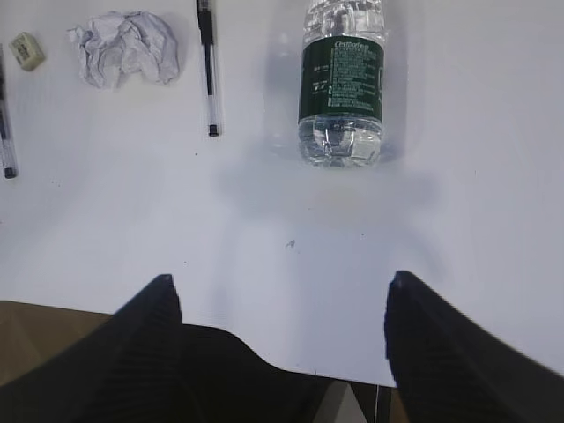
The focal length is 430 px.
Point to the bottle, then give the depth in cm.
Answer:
[343, 83], 29.0 cm

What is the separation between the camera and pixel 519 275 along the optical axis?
302mm

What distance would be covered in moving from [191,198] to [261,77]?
0.393 feet

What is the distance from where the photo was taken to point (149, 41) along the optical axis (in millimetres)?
363

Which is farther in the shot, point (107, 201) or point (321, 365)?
point (107, 201)

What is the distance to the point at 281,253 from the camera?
347mm

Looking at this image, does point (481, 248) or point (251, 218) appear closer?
point (481, 248)

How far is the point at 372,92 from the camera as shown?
295 mm

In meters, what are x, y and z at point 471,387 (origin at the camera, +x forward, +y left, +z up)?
(0.071, -0.031, -0.031)

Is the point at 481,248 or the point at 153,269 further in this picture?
the point at 153,269

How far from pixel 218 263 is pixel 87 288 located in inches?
4.98

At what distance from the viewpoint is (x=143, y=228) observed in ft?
1.249

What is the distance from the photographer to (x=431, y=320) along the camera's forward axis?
0.295 feet

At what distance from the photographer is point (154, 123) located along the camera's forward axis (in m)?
0.389

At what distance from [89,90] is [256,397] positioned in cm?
31.1

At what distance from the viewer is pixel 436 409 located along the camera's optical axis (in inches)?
3.40

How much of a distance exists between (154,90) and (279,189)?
0.150m

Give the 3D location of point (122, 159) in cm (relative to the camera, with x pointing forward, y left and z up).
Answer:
(39.3, 14.5, 3.2)
